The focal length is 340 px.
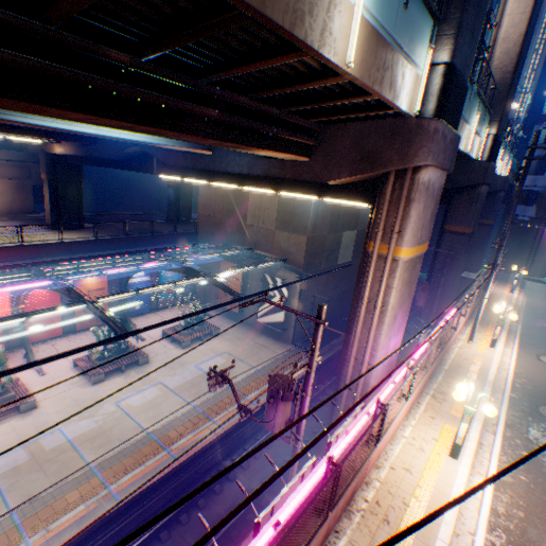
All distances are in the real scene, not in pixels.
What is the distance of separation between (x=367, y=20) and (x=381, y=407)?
861 cm

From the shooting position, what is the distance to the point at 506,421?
12.3 m

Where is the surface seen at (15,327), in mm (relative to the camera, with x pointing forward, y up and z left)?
(21552, -3660, 17373)

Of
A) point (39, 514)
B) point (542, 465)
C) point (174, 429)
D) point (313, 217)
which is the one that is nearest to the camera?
point (542, 465)

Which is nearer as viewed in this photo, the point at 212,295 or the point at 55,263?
the point at 55,263

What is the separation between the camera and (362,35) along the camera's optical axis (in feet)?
24.8

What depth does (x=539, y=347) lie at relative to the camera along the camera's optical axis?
1923 cm

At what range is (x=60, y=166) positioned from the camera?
29.5m

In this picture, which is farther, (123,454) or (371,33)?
(123,454)

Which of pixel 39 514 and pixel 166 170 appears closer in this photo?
pixel 39 514

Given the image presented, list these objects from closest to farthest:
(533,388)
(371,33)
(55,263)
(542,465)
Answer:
1. (371,33)
2. (542,465)
3. (533,388)
4. (55,263)

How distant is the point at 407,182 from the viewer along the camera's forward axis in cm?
1183

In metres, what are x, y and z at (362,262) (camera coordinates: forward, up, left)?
(14.32, 0.41, -3.62)

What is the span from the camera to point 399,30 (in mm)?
8862

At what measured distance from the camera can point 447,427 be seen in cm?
1116

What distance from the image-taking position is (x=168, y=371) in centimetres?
2204

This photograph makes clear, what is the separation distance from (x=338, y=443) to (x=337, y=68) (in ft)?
30.3

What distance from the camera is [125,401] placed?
61.3 ft

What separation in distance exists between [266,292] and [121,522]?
11648 mm

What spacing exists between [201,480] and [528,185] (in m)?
41.1

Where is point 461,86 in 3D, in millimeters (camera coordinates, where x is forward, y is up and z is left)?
(12204, 6336, -6371)

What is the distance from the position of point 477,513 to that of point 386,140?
35.4ft

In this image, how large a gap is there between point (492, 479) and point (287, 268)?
2297 cm
